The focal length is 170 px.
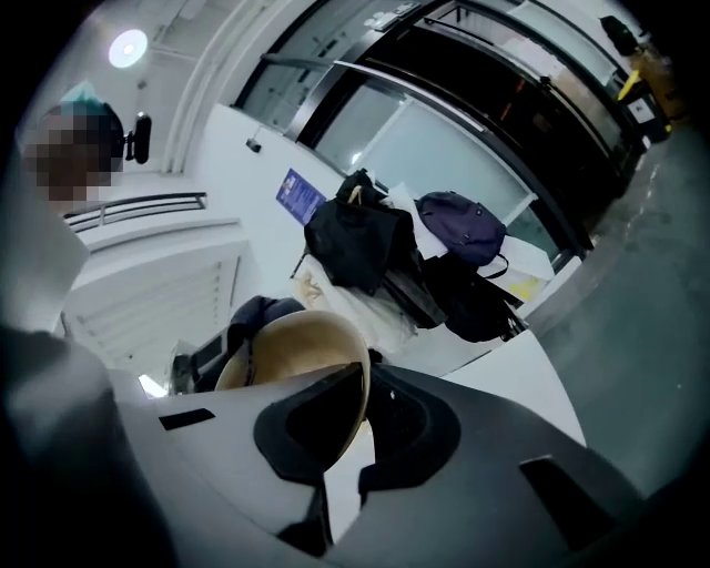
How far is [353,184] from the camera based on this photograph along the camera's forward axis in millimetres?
703

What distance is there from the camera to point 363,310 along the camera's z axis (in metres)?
0.824

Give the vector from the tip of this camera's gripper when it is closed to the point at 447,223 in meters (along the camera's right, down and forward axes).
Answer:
(0.336, -0.280, 0.485)

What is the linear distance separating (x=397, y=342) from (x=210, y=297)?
2.292 m

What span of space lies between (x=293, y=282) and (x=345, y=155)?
3.971ft

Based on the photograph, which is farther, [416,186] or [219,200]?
[219,200]

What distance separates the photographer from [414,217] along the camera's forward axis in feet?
2.107

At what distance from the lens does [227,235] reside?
1384 mm

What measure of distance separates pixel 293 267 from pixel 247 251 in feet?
2.323

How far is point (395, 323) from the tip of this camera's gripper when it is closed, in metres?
0.826

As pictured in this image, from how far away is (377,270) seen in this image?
63.7cm

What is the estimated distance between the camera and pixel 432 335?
112.4cm

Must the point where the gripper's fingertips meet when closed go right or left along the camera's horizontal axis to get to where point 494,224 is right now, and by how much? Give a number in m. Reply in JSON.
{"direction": "right", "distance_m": 0.497}

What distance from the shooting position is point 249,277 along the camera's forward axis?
1.699 metres

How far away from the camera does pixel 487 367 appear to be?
269 mm

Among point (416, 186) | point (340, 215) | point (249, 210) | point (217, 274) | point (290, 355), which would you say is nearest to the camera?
point (290, 355)

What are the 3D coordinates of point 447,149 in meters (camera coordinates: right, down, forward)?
(0.630, -0.988, 0.974)

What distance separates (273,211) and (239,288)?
3.978ft

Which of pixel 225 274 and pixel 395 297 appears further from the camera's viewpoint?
pixel 225 274

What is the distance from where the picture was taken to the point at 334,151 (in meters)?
1.330

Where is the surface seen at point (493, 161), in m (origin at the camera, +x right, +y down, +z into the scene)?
(0.948, -0.879, 0.875)

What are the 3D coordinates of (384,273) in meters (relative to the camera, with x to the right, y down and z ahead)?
(0.084, -0.033, 0.643)

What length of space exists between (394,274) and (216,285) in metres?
2.160

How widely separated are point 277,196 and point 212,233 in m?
0.794

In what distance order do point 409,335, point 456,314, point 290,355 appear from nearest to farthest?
point 290,355, point 456,314, point 409,335

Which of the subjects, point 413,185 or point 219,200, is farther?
point 219,200

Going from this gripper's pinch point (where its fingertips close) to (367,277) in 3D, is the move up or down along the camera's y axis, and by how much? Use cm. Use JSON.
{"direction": "up", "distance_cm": 6.9}
